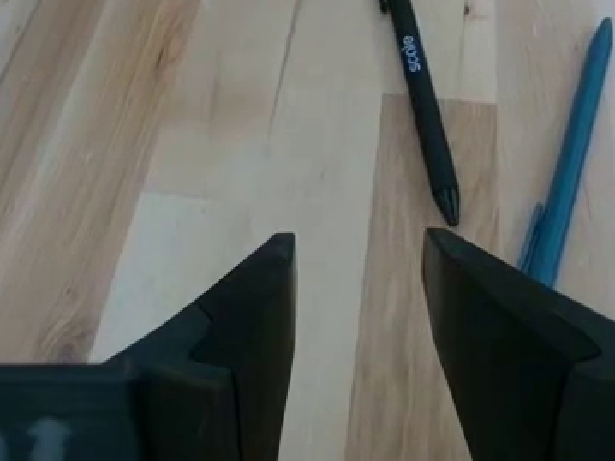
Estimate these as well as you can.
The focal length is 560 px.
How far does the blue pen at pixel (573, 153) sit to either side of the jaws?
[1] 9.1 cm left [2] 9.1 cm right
2
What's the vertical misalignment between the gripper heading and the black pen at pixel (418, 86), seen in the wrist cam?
0.6 cm up.
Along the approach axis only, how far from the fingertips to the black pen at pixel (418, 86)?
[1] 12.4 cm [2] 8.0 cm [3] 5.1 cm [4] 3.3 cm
1
